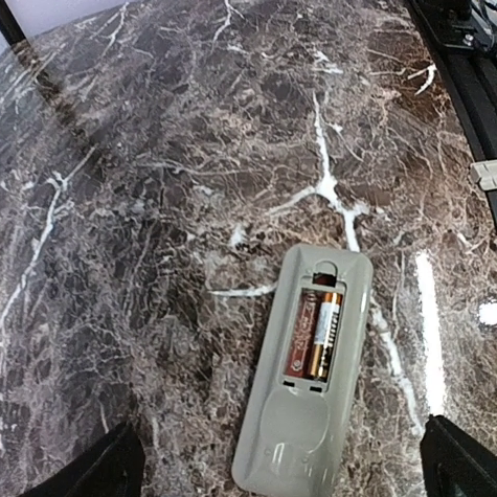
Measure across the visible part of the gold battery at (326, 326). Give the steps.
Physical size ≈ 4.3 cm
Endpoints: (317, 379), (333, 293)
Size in pixels = sqrt((333 - 317)^2 + (379 - 293)^2) = 87 px
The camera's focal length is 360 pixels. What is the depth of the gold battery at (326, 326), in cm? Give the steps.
Depth = focal length * physical size / size in pixels = 360 * 4.3 / 87 = 17.8 cm
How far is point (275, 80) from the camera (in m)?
0.293
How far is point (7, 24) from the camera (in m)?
0.490
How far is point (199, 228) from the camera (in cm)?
22.9
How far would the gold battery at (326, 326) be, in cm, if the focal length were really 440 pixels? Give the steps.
Depth = focal length * physical size / size in pixels = 440 * 4.3 / 87 = 21.7 cm
